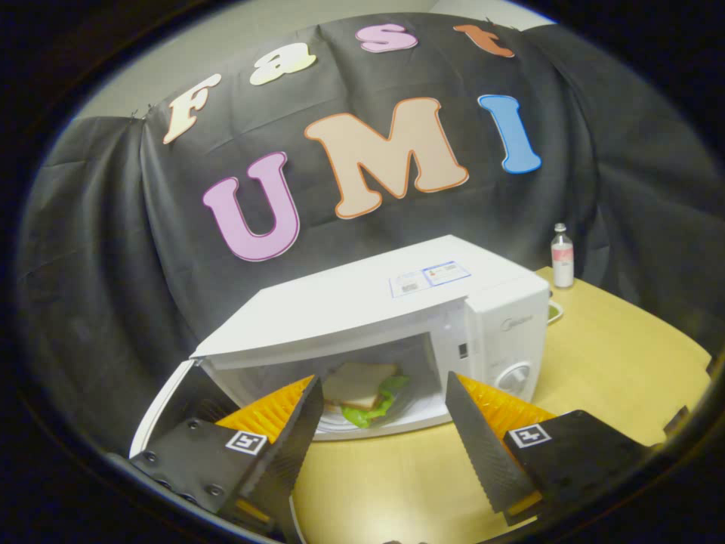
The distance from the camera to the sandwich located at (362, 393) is 32 cm.
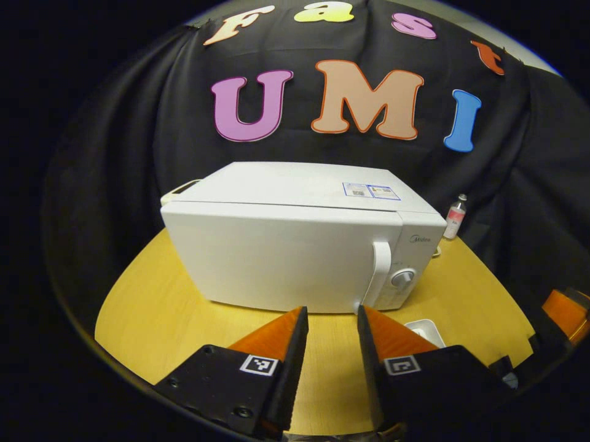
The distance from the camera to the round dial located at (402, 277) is 25 cm.
